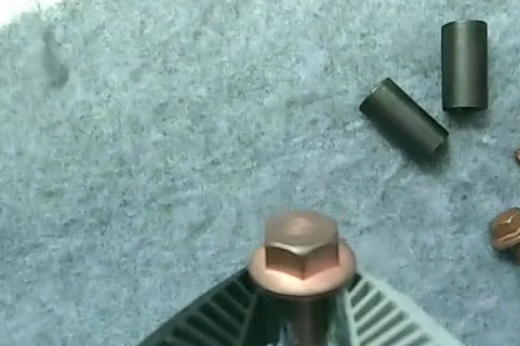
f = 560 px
Jaw opening for the dark cylinder at (465,93) in millimetres?
Answer: 17mm.
What's the real length of the dark cylinder at (465,93), longest dimension in millimetres?
Answer: 34mm.
distance from camera to the dark cylinder at (465,93) in millimetres?
Answer: 216mm.
